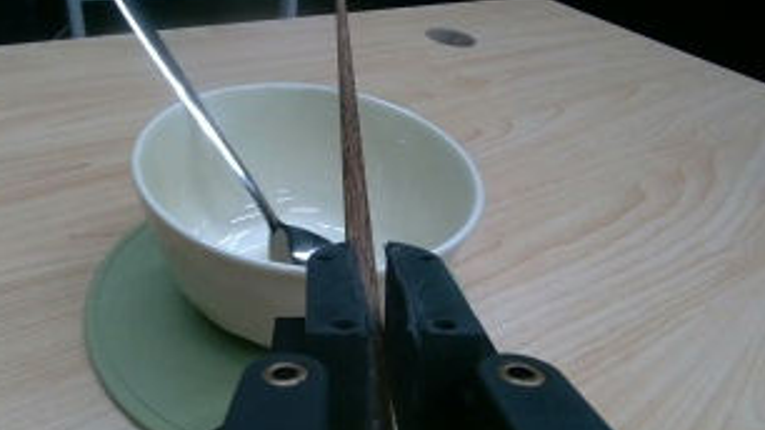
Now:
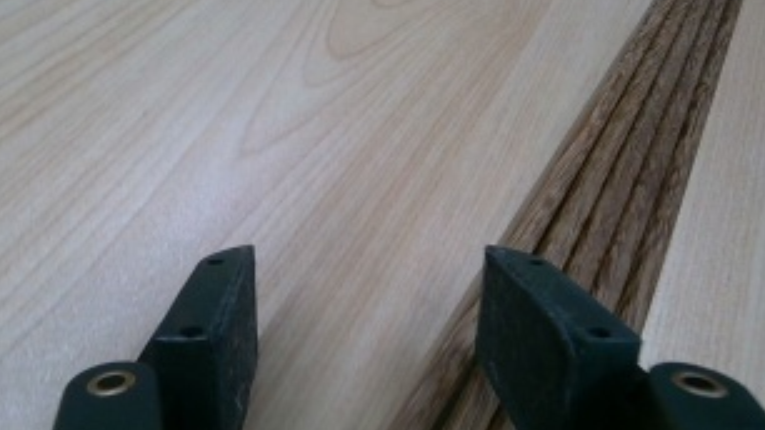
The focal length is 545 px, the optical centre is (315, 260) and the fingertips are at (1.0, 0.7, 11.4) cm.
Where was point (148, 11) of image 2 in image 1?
[639, 331]
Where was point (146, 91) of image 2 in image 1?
[647, 386]
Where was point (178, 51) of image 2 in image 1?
[663, 365]
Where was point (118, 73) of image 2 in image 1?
[628, 369]
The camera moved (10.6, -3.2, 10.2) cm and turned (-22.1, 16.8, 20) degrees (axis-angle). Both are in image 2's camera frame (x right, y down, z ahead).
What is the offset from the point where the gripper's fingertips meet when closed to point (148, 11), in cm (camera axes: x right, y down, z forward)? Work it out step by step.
Match in image 1: (639, 331)
Lens distortion: small
Corrected for the turn = (639, 331) rotated by (22.1, -16.8, -20) degrees = (432, 41)
Shift in x = 432 − 148 = 284 px
Pixels from centre = 432 − 315 = 117 px
Depth = (focal length × move right − pixels from centre × move ahead) / shift = (545 × 10.6 − 117 × 10.2) / 284 = (5777 − 1193.4) / 284 = 4583.6 / 284 = 16.1 cm
Right of the camera = (x − centre x) × depth / focal length = (148 − 315) × 16.1 / 545 = -4.9 cm
Down from the camera = (y − centre y) × depth / focal length = (11 − 260) × 16.1 / 545 = -7.4 cm
Offset = (right, down, depth) − fingertips = (-4.9, -7.4, 16.1) − (1.0, 0.7, 11.4) = (-5.9, -8.1, 4.7) cm
Would closing now pinch that exact spot? no
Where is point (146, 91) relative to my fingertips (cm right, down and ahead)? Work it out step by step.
Match in image 1: (647, 386)
Lens distortion: small
Corrected for the turn = (647, 386) rotated by (22.1, -16.8, -20) degrees = (447, 90)
Shift in x = 447 − 146 = 301 px
Pixels from centre = 447 − 315 = 132 px
Depth = (focal length × move right − pixels from centre × move ahead) / shift = (545 × 10.6 − 132 × 10.2) / 301 = (5777 − 1346.4) / 301 = 4430.6 / 301 = 14.7 cm
Right of the camera = (x − centre x) × depth / focal length = (146 − 315) × 14.7 / 545 = -4.6 cm
Down from the camera = (y − centre y) × depth / focal length = (91 − 260) × 14.7 / 545 = -4.6 cm
Offset = (right, down, depth) − fingertips = (-4.6, -4.6, 14.7) − (1.0, 0.7, 11.4) = (-5.6, -5.3, 3.3) cm
Would closing now pinch that exact spot? no
